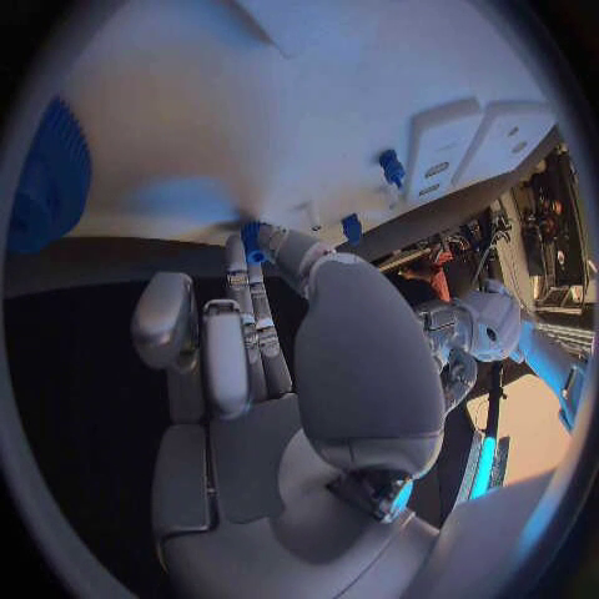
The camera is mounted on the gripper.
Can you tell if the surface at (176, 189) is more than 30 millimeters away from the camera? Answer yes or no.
Yes.

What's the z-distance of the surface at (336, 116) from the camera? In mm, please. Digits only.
60

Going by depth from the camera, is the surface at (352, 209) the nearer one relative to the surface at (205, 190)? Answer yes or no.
No.

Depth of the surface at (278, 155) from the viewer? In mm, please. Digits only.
76

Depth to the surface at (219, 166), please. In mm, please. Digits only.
69

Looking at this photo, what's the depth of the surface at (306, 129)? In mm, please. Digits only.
65

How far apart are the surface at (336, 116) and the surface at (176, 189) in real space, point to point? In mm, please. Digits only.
85

